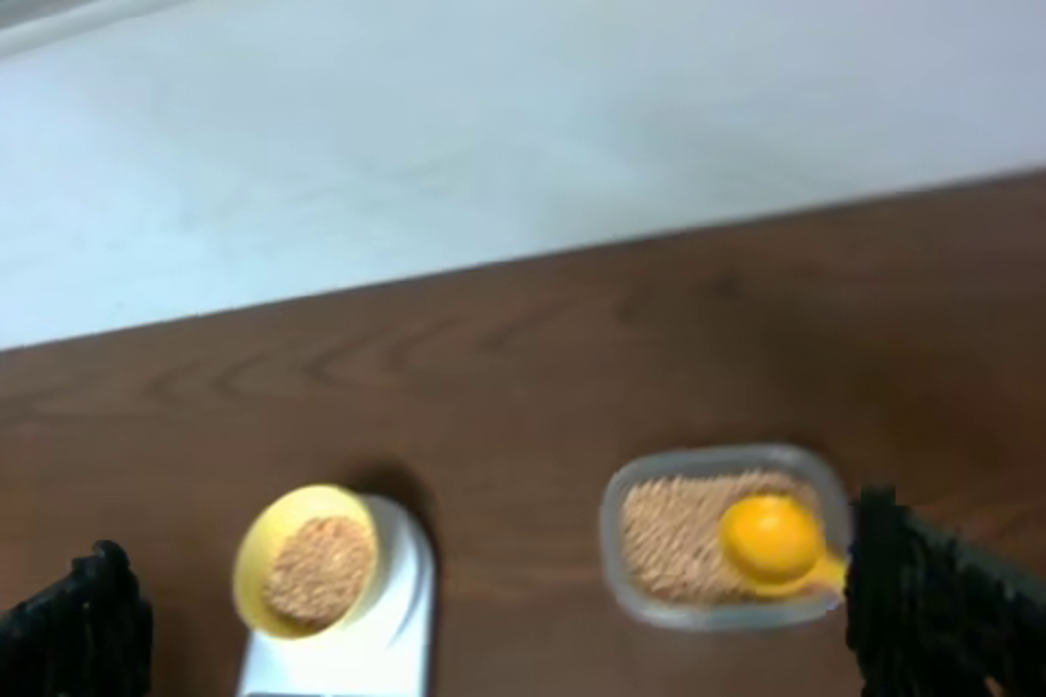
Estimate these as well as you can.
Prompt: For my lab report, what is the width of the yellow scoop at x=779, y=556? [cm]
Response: 6.6cm

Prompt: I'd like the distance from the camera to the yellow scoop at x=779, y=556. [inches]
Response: 18.6in

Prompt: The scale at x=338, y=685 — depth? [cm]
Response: 54.3cm

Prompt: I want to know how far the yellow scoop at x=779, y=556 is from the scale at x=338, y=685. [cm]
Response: 33.9cm

